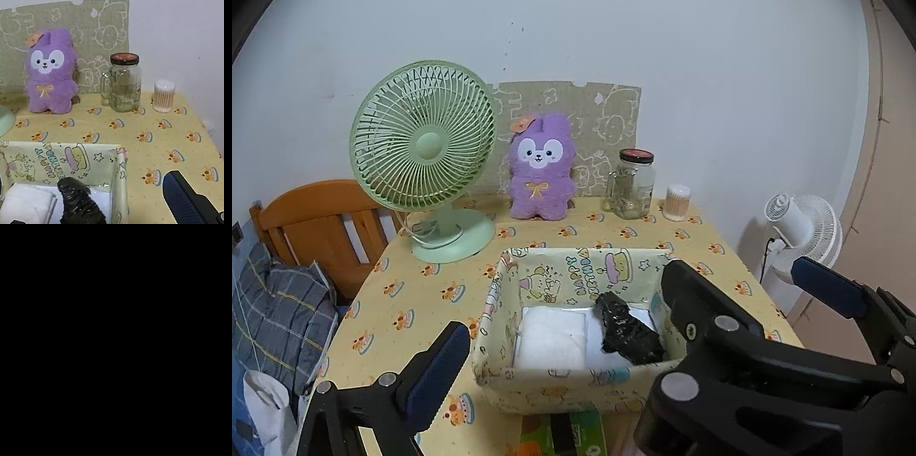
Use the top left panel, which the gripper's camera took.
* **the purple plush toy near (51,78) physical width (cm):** 12.7
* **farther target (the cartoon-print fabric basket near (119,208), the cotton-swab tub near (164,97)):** cotton-swab tub
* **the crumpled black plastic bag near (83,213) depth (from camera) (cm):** 25.6
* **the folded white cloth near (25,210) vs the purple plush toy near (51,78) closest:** folded white cloth
